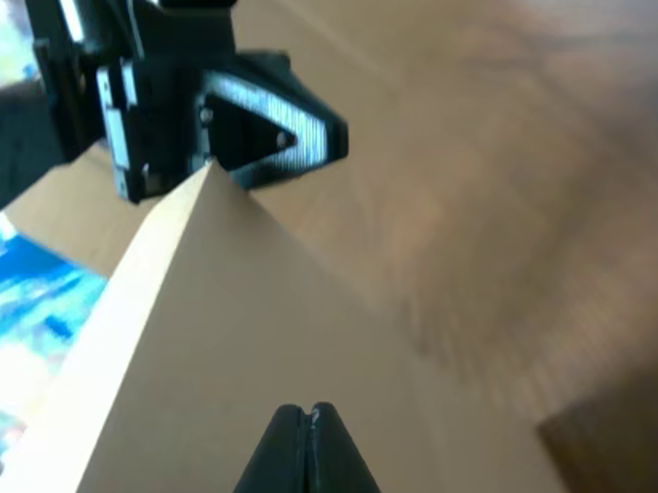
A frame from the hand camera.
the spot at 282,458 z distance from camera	72 millimeters
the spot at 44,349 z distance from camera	1427 millimeters
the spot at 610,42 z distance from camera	423 millimeters
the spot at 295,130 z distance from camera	200 millimeters
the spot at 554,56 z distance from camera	485 millimeters
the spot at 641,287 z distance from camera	288 millimeters
